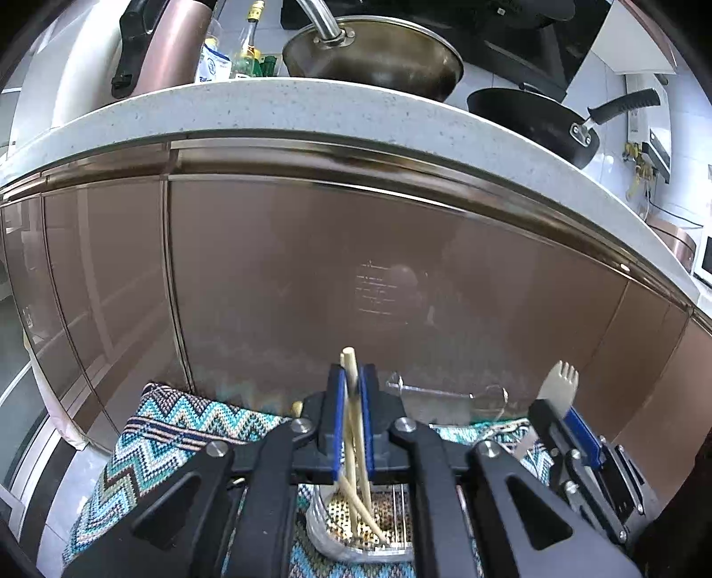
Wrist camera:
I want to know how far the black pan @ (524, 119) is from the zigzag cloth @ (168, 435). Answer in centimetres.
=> 71.1 cm
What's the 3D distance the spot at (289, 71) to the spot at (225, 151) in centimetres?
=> 32.9 cm
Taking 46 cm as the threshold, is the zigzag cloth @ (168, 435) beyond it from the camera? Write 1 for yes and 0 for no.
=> 0
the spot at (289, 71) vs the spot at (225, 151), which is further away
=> The spot at (289, 71)
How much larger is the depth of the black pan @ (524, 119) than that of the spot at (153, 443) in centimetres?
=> 13.7 cm
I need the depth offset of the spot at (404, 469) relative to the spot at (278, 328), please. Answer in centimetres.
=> -18.4 cm
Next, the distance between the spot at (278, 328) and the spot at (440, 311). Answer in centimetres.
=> 15.2 cm
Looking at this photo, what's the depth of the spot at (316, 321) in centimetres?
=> 24.7 cm
